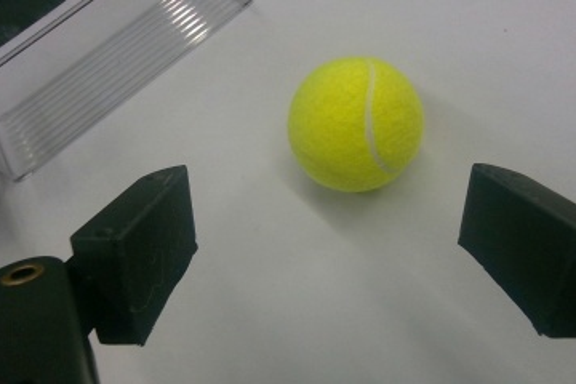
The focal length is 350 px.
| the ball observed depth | 148 mm |
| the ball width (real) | 62 mm |
